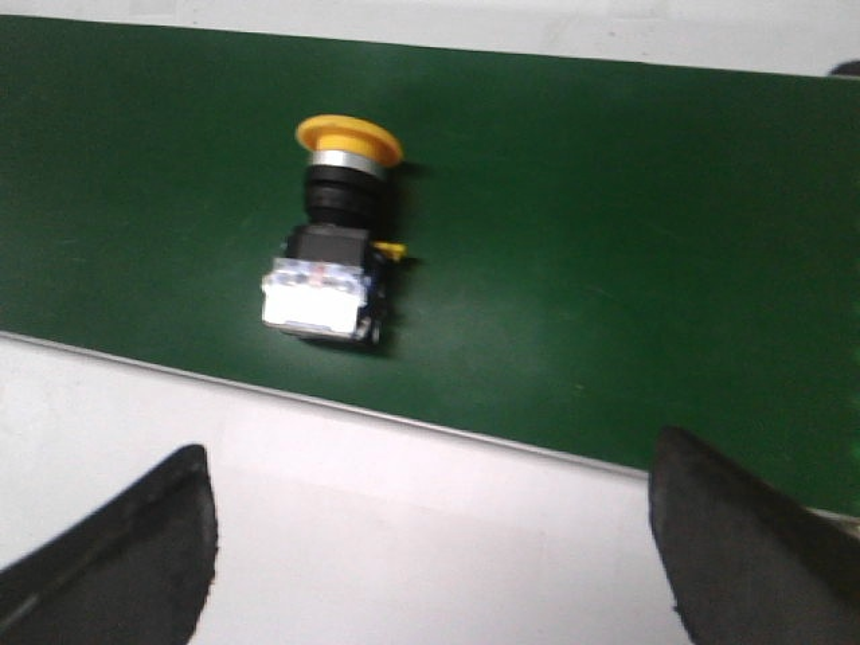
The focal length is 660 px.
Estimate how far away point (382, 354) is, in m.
0.232
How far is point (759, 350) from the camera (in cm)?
20.8
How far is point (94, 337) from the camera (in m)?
0.250
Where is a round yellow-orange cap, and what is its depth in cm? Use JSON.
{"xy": [327, 131], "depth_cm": 22.4}
